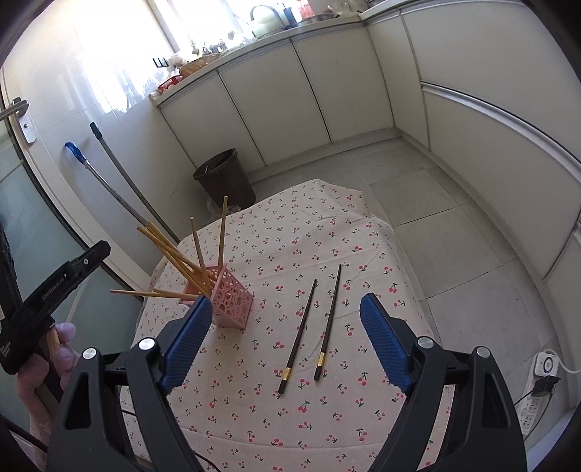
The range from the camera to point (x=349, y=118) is 107 centimetres.
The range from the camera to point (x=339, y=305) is 33 centimetres.
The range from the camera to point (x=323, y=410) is 22 centimetres.
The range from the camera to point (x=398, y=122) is 101 centimetres.
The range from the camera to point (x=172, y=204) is 98 centimetres.
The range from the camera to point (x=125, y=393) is 32 centimetres.
